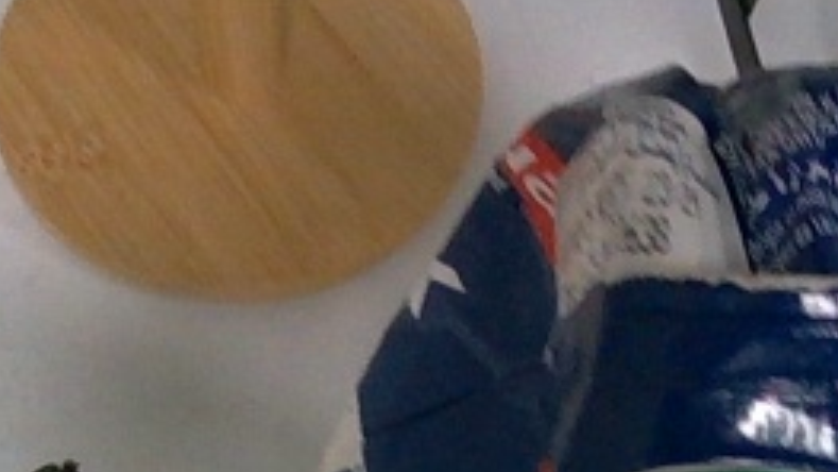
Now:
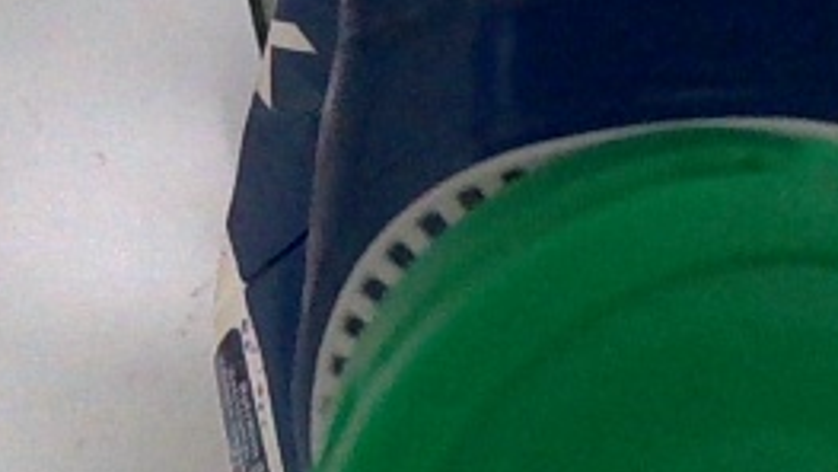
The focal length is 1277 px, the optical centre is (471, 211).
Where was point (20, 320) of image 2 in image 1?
hidden
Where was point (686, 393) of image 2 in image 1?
moved
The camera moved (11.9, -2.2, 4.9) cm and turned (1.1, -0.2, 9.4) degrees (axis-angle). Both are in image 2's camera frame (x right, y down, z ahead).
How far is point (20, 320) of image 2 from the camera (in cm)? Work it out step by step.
In image 1: hidden, so can't triangulate
Depth by eye ≈ 28.9 cm
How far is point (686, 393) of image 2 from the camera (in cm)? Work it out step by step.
In image 1: it moved, so can't triangulate
Depth by eye ≈ 5.8 cm
